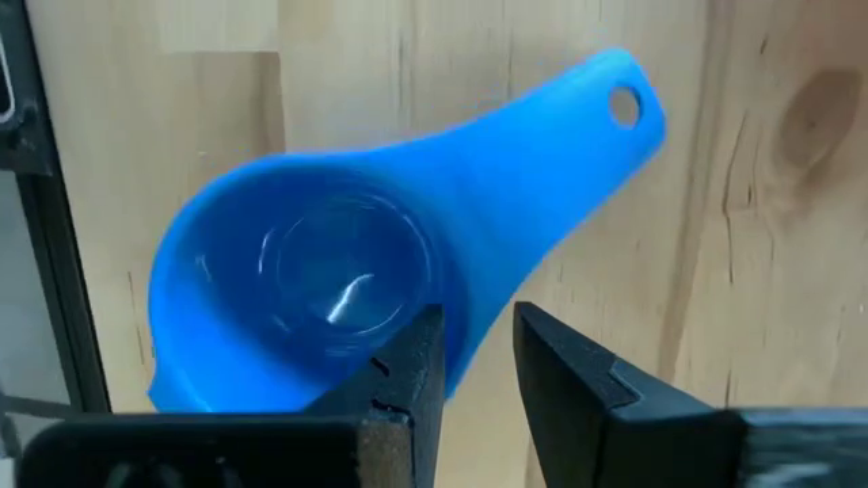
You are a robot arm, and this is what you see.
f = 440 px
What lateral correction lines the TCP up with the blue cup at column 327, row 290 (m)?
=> 0.050 metres to the left
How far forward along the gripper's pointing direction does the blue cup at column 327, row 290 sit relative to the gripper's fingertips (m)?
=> 0.036 metres
